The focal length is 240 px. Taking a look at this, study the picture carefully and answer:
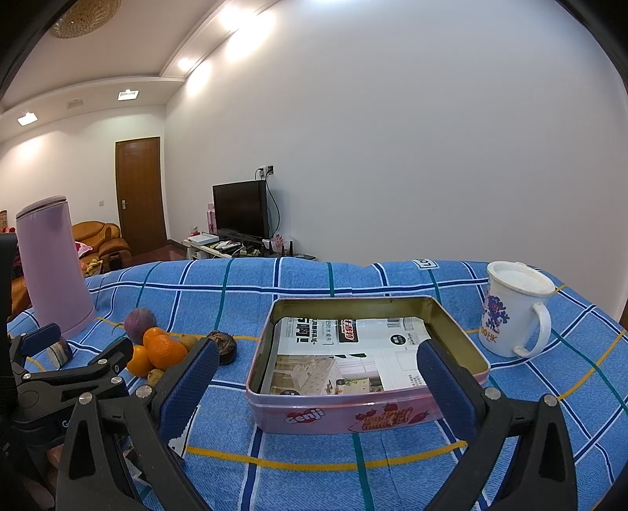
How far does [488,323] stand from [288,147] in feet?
5.60

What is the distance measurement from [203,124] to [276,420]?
3123mm

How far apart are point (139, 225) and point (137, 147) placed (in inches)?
56.94

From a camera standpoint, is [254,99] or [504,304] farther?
[254,99]

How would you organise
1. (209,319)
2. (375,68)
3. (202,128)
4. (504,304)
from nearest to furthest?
(504,304) < (209,319) < (375,68) < (202,128)

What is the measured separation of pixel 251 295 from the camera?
335 mm

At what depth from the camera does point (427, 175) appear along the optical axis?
1.07 m

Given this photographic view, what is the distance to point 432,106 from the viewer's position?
916 mm

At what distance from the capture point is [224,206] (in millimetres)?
2053

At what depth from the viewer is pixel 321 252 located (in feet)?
5.44

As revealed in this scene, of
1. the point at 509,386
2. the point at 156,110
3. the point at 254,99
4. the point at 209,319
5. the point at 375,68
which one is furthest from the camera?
the point at 156,110

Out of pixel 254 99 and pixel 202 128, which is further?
pixel 202 128

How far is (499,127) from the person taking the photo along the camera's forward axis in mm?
737

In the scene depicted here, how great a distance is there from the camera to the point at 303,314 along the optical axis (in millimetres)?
303

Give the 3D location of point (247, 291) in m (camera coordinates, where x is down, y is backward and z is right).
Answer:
(0.029, -0.338, -0.101)

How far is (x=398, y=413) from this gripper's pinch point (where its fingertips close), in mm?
100

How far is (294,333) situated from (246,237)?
5.798ft

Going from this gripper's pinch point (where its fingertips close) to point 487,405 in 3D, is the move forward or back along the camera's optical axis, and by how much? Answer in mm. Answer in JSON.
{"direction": "back", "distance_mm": 75}

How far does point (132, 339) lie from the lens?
0.24 m

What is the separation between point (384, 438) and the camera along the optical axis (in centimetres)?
15.6

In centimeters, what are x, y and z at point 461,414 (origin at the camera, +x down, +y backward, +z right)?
(4.8, -6.0, 4.9)

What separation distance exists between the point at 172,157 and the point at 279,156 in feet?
8.76

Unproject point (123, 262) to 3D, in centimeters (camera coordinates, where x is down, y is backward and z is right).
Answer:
(-11.2, -244.7, -256.3)

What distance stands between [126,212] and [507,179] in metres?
4.86

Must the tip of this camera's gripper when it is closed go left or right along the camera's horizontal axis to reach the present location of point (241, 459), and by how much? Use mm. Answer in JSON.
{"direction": "left", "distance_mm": 58}

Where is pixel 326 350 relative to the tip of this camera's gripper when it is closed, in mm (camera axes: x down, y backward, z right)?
(55, -139, 10)
